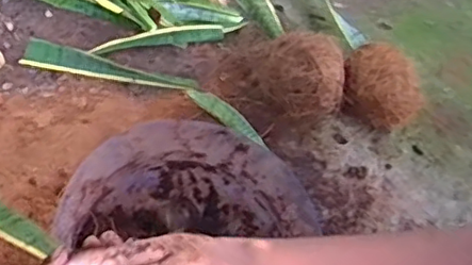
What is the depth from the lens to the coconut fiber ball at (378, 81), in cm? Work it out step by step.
Edge pixels: (382, 42), (382, 130)
Real span across the view ~ 12.7 cm
Apparent span = 130 - 42 = 88 px
Focal length ~ 640 px
Distance from the camera = focal length * real span / apparent span = 640 * 12.7 / 88 = 92.4 cm
